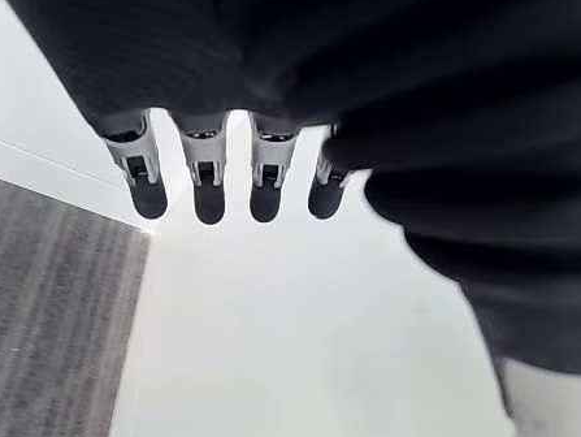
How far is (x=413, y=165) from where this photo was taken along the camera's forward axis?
6.8 centimetres

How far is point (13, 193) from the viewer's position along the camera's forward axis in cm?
60.6

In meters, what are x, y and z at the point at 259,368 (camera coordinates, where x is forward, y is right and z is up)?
(0.326, -0.027, -0.125)

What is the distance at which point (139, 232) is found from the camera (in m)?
0.712

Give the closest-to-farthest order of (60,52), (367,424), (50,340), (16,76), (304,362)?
(60,52)
(367,424)
(304,362)
(16,76)
(50,340)

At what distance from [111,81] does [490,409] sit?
193 mm

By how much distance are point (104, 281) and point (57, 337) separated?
0.111 m

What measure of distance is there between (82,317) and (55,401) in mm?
120

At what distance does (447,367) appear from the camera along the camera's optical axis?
0.652 feet

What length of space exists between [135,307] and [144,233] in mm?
146

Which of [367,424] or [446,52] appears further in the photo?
[367,424]

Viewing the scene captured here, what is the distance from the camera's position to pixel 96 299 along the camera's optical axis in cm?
61.1

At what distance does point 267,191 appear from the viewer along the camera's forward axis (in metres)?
0.166

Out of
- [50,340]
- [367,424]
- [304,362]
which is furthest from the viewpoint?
[50,340]

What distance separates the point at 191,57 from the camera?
0.226ft

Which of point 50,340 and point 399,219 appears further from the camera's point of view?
point 50,340

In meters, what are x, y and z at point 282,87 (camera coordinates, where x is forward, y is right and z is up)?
(0.069, -0.002, 0.023)

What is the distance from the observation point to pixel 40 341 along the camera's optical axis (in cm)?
53.6

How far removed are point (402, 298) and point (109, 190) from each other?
0.560 m

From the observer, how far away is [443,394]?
196mm

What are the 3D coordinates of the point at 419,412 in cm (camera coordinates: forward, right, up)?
(20.3, 6.4, -9.7)

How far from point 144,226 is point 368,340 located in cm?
57.6

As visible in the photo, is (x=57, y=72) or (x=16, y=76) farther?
(x=16, y=76)
